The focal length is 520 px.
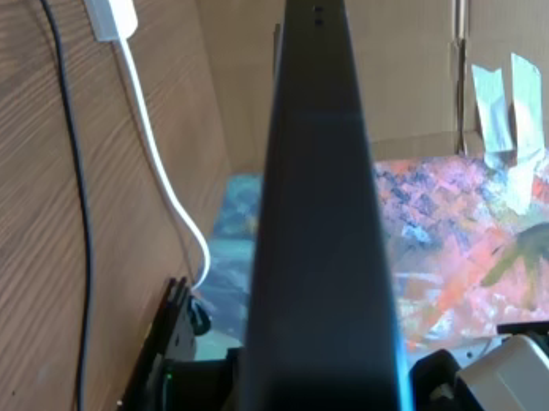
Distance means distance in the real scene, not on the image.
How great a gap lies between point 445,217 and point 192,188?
55.9 centimetres

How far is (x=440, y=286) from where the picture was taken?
3.749ft

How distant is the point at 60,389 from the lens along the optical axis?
0.393m

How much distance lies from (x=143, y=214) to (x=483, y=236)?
765 millimetres

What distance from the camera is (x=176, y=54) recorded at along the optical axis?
28.83 inches

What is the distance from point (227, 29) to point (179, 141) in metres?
0.280

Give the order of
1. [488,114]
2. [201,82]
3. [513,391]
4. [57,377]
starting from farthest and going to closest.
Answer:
[488,114]
[201,82]
[57,377]
[513,391]

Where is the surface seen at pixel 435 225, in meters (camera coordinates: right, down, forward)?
(0.339, 0.041, 1.056)

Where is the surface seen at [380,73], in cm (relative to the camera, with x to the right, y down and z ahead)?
(19.0, -23.6, 89.8)

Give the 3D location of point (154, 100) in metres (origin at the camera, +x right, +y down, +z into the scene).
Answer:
(-0.144, -0.128, 0.632)

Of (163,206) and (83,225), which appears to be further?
(163,206)

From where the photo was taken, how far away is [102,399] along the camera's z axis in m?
0.450

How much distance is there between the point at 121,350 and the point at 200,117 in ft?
1.400

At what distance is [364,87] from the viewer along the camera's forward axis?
2.996 ft

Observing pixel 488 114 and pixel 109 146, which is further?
pixel 488 114

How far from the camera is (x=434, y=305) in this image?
1.172 m

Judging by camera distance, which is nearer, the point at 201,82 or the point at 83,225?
the point at 83,225

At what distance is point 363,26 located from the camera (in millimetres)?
859

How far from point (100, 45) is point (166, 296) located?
28.4 cm

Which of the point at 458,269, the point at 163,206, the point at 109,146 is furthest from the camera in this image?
the point at 458,269

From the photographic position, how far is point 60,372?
395 mm

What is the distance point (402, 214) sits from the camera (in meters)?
1.049

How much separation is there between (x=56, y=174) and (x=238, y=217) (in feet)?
2.234
